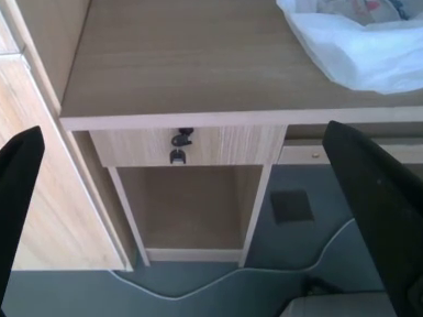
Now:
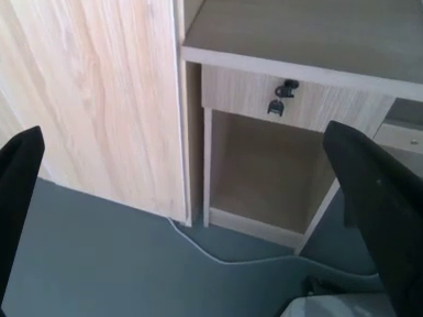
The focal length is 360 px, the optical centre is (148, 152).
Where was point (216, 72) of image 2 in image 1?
[107, 134]
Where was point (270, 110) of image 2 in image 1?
[173, 159]
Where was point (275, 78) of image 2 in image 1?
[168, 129]
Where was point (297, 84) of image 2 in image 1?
[191, 130]
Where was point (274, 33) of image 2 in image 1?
[155, 81]
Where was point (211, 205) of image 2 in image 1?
[146, 247]
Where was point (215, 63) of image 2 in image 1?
[102, 127]
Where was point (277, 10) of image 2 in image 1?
[154, 54]
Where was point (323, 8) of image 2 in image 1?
[199, 42]
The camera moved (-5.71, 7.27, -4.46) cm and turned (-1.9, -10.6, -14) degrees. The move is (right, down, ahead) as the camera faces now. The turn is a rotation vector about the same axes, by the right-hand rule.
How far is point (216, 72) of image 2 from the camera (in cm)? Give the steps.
Same point in image 1: (107, 134)
Lens distortion: small
Corrected for the turn = (107, 134) rotated by (1.9, 10.6, 14) degrees = (180, 121)
Shift in y = 121 - 72 = 49 px
Pixels from centre = 121 - 152 = -31 px
Depth = (focal length * move down - pixels from centre * move ahead) / shift = (360 * 7.27 - (-31) * (-4.46)) / 49 = (2617.2 - 138.26) / 49 = 2478.94 / 49 = 50.6 cm
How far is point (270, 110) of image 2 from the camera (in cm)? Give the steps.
Same point in image 1: (173, 159)
Lens distortion: small
Corrected for the turn = (173, 159) rotated by (1.9, 10.6, 14) degrees = (240, 161)
Shift in y = 161 - 110 = 51 px
Pixels from centre = 161 - 152 = 9 px
Depth = (focal length * move down - pixels from centre * move ahead) / shift = (360 * 7.27 - 9 * (-4.46)) / 51 = (2617.2 - (-40.14)) / 51 = 2657.34 / 51 = 52.1 cm
